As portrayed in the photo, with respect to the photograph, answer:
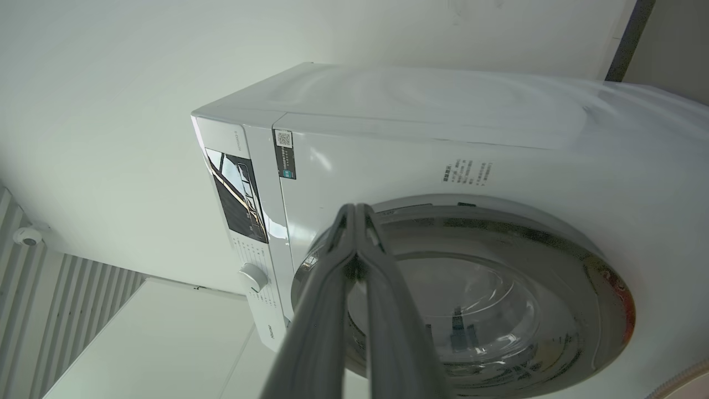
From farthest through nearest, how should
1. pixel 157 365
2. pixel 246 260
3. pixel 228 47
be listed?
pixel 157 365
pixel 228 47
pixel 246 260

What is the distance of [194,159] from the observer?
112.1 cm

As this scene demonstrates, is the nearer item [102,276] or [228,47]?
[228,47]

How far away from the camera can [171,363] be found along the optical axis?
124.3 centimetres

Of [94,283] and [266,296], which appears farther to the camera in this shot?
[94,283]

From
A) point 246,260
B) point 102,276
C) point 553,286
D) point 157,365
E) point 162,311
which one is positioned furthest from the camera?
point 102,276

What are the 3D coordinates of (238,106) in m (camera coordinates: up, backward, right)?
(0.125, -0.386, -0.160)

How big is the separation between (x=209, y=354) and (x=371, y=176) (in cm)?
143.2

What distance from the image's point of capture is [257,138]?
1.125 ft

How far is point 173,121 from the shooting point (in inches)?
41.19

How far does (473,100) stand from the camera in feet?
1.430

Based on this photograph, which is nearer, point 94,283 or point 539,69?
point 539,69

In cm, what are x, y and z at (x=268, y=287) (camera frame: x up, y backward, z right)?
(-17.9, -52.4, -16.0)

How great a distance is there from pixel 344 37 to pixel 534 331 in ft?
2.717

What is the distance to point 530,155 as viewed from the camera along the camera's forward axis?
0.923ft

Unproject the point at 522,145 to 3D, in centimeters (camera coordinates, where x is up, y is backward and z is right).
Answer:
(5.2, -28.3, 17.9)

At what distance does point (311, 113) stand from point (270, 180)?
10.6 cm

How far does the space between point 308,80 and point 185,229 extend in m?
1.194

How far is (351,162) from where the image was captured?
0.329 meters

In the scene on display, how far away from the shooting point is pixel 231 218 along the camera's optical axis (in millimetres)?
460

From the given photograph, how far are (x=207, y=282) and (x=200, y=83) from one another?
3.837ft

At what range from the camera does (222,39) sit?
0.852m

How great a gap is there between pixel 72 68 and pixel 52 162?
2.013 feet
